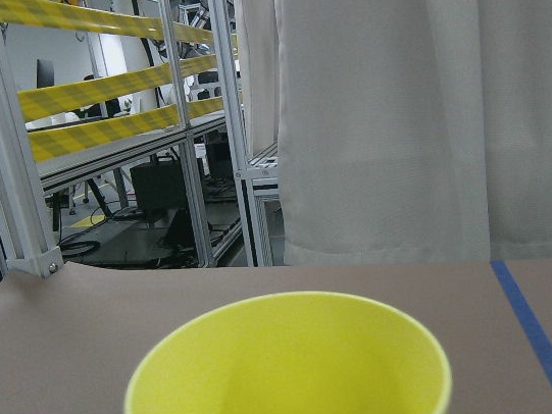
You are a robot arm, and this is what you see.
how far away is point (9, 166) from the camera in this shot -> around 39.1 cm
What is the distance between the camera and point (141, 309)? -> around 35.8 cm
Find the distance between point (345, 166) and point (459, 149). -> around 21.2 cm
Quick one: point (459, 149) or point (52, 99), which is farther out from the camera? -> point (52, 99)
I'm checking: point (345, 166) further than 55 cm from the camera? -> yes
Would point (403, 301) be more than 23 cm from the camera in this shot? -> yes
